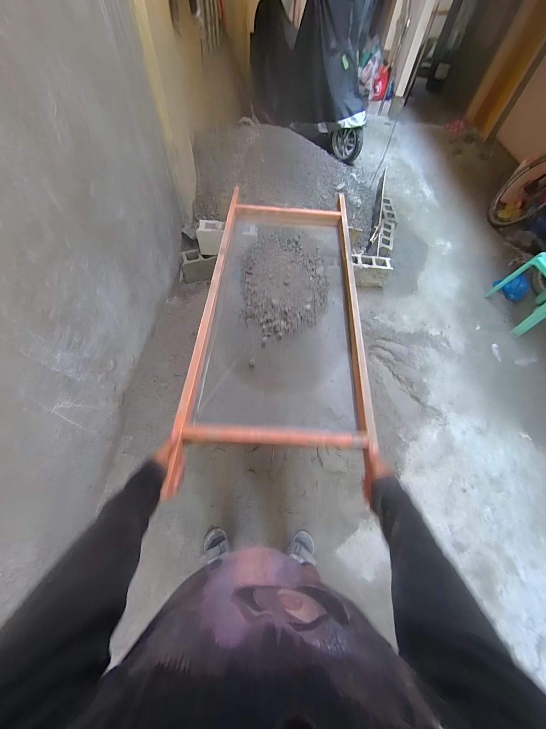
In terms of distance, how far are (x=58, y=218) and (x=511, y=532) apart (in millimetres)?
2305

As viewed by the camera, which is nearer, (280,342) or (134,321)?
(280,342)

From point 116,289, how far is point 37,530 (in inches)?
37.67

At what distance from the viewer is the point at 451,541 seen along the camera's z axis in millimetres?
1232

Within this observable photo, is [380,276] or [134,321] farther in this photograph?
[380,276]

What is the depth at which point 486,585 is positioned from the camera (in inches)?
46.21

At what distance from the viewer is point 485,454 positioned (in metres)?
1.438

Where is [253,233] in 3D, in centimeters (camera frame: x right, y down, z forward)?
(-7.7, -50.5, 100.6)

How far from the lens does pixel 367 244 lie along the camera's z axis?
85.99 inches

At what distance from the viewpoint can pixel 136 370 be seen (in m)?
1.395

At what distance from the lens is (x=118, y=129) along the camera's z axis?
110.6 cm

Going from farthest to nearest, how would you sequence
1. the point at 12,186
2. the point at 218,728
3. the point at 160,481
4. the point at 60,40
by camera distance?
the point at 60,40
the point at 12,186
the point at 160,481
the point at 218,728

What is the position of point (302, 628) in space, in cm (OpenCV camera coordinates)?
(3.0, 26.6, 26.3)

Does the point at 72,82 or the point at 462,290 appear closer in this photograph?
the point at 72,82

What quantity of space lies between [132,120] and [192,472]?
1621mm

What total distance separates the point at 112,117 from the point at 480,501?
2.426 metres

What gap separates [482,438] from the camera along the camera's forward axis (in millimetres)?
1486

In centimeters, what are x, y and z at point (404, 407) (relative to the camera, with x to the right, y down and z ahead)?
(77.4, 25.3, 153.2)

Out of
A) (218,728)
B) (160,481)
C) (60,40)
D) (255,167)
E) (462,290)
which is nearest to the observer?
(218,728)

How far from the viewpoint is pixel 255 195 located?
1923 mm

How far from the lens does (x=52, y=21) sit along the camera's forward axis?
76.5 centimetres

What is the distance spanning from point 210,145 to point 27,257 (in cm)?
179.7

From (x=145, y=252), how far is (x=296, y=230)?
870mm
